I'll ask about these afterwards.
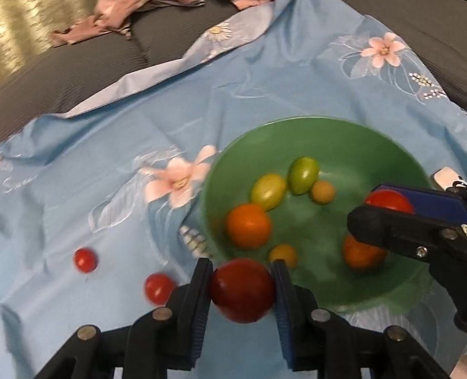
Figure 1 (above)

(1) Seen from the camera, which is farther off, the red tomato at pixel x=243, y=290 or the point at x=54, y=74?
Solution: The point at x=54, y=74.
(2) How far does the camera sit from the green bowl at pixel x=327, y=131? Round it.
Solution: Approx. 10 inches.
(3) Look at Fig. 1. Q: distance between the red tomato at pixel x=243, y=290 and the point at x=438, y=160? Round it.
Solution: Approx. 15 inches.
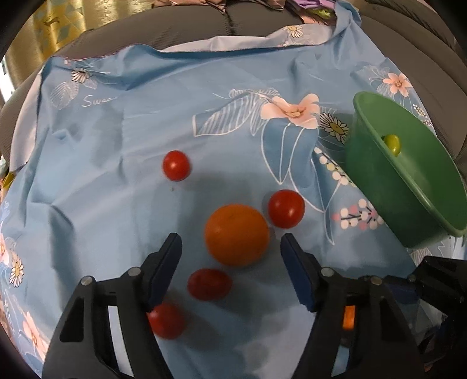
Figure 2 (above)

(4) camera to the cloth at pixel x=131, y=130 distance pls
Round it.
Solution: Approx. 8 inches.
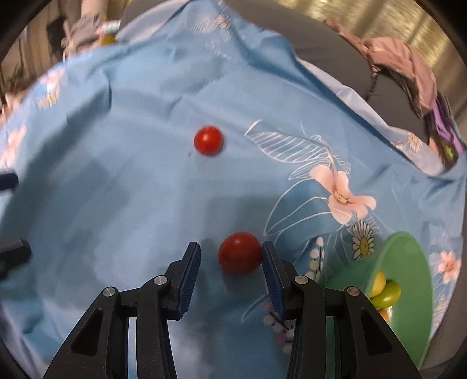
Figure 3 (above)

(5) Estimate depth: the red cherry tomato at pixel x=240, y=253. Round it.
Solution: Approx. 5 inches.
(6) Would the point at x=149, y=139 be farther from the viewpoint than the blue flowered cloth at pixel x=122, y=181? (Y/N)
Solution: Y.
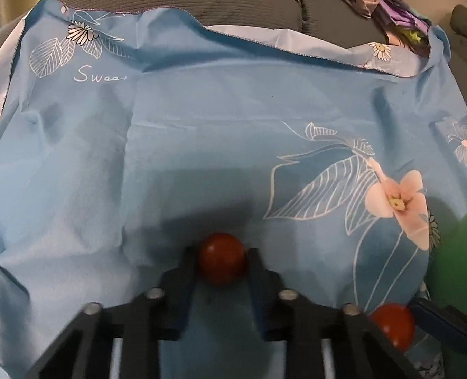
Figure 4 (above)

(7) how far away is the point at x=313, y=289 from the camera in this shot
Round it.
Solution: Approx. 5 inches.
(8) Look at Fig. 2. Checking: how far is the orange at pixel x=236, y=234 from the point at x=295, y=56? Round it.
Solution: Approx. 19 inches.
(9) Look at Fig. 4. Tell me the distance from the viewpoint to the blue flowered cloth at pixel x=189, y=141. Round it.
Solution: Approx. 6 inches.
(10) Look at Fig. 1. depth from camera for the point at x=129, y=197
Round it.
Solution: Approx. 11 inches.
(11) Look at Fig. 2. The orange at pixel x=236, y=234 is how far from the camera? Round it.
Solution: Approx. 4 inches.
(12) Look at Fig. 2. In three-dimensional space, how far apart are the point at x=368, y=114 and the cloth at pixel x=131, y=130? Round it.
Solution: Approx. 12 inches.
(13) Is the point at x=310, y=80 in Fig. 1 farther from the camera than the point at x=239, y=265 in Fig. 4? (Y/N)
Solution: Y.
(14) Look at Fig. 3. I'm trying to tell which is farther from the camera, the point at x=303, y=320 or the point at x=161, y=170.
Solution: The point at x=161, y=170.
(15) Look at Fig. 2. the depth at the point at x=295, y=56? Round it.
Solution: Approx. 14 inches.
